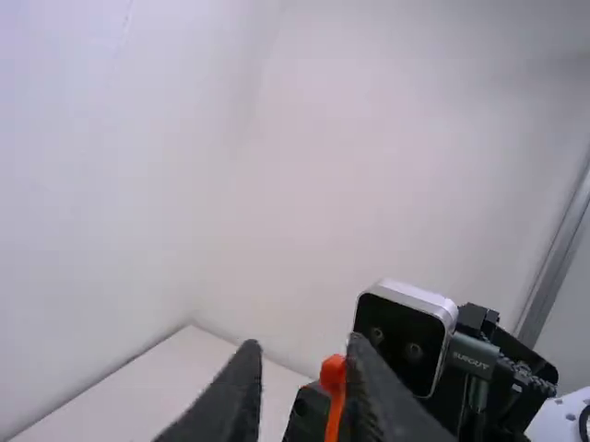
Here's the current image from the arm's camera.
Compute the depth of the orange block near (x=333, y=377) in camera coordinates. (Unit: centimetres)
9.8

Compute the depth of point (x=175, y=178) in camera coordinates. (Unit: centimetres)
72.7

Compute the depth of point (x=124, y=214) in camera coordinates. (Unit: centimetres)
61.4

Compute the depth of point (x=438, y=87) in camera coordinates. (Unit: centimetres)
84.8

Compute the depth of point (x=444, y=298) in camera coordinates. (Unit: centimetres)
16.9

